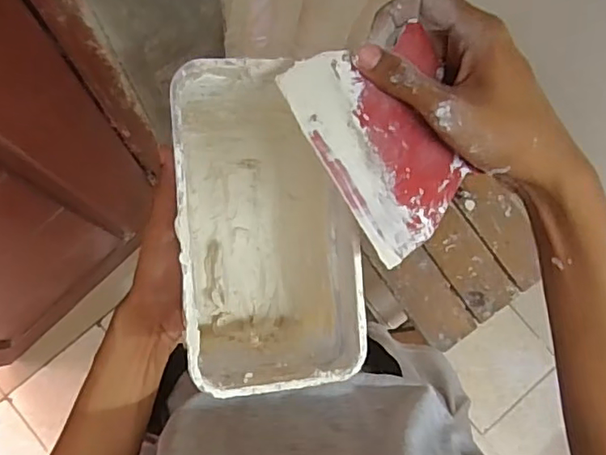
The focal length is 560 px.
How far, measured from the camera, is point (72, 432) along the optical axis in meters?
0.401

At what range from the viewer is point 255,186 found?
46.8cm

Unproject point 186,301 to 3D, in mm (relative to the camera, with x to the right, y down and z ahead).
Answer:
(-67, 43, 320)

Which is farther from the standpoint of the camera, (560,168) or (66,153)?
(66,153)

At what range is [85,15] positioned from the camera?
528 mm

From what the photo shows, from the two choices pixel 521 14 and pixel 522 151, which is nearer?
pixel 522 151

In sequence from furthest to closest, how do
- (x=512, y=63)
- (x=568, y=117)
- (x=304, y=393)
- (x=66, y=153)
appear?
(x=568, y=117), (x=66, y=153), (x=304, y=393), (x=512, y=63)

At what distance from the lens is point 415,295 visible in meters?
1.062

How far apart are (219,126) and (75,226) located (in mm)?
761

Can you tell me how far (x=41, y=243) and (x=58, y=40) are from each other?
57.5 cm

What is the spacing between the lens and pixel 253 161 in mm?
466

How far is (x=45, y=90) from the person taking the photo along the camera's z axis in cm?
60.6

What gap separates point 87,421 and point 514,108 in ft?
1.172

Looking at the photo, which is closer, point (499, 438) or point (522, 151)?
point (522, 151)

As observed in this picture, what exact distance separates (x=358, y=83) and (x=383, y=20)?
4.8 cm

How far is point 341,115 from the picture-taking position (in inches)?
12.91

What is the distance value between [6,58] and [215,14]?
28.3 cm

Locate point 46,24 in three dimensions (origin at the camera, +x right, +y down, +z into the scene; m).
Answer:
(-0.240, -0.190, 0.510)

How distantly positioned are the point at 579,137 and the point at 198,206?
1.055m

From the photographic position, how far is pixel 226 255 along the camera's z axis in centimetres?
45.8

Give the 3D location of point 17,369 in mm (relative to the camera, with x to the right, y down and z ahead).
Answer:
(-755, 376, 1435)

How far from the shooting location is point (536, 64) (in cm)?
120.0

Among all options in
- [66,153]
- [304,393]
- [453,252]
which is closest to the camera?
[304,393]
